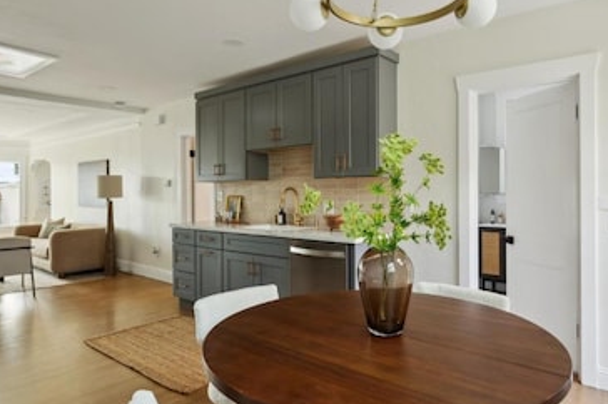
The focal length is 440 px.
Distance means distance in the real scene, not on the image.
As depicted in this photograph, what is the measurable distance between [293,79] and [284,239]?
150 centimetres

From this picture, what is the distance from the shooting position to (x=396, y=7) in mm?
2919

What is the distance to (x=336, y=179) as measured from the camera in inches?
166

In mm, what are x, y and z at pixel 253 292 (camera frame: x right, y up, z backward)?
(-230, -423, -2105)

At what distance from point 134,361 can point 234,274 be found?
1183mm

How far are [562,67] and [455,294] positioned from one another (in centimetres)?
175

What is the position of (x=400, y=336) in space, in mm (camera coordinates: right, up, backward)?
(316, -433, -1425)

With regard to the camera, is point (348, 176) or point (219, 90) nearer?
point (348, 176)

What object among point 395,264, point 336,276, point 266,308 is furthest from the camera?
point 336,276

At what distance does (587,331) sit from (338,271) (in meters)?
1.69

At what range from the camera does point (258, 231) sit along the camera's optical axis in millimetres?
4161

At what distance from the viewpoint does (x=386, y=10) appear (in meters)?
2.99

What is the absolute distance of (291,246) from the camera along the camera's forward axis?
3743mm

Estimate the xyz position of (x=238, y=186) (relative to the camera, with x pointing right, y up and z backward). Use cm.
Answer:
(-76, 20, -531)

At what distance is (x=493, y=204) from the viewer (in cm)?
576

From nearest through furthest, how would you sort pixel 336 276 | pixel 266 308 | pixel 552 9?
1. pixel 266 308
2. pixel 552 9
3. pixel 336 276

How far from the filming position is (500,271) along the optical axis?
196 inches

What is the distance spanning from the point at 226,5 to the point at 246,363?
2500mm

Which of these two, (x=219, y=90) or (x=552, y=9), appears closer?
(x=552, y=9)

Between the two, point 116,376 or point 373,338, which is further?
point 116,376

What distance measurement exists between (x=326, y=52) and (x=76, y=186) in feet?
21.4

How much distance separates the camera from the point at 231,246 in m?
4.30

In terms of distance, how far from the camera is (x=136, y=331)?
408cm
